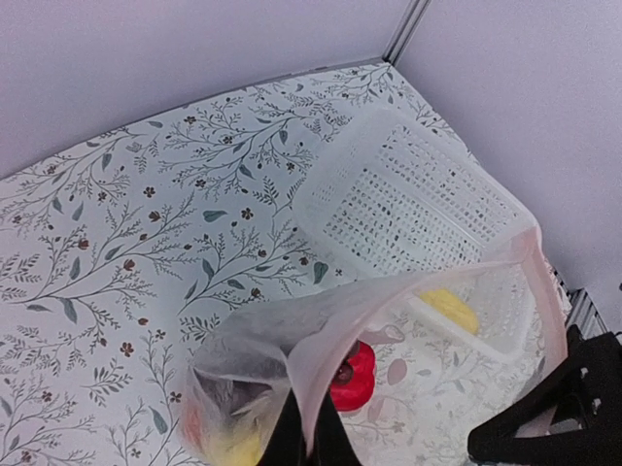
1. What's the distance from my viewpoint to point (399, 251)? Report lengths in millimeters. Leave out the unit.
480
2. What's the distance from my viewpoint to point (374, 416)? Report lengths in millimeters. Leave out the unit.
364
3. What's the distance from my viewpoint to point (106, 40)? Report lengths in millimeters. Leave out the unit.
325
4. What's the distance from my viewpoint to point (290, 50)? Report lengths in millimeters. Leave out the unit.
558
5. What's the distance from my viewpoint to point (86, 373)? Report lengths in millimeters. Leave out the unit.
302
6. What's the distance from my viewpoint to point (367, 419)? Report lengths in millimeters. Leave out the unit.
360
